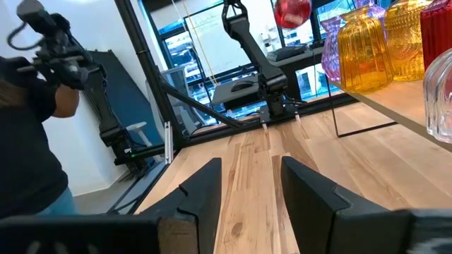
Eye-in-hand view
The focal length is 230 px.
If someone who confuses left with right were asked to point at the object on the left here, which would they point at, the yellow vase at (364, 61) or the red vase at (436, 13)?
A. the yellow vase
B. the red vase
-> B. the red vase
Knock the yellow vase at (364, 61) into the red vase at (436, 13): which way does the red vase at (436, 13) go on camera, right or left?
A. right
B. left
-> A. right
